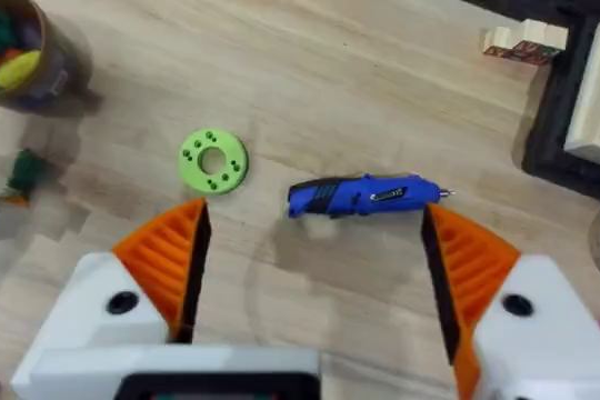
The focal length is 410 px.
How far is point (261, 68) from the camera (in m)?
0.568
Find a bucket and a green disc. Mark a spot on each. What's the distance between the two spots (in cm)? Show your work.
Bucket: pixel (57, 76), depth ≈ 49.8 cm
Green disc: pixel (212, 183), depth ≈ 53.6 cm
Offset in the image plane ≈ 22.5 cm
Depth offset = 53.6 - 49.8 = 3.8 cm
Total distance = √(offset in the image plane² + depth offset²) = √(22.5² + 3.8²) = 22.8 cm
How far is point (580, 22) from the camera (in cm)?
54.5
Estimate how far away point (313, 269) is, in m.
0.555
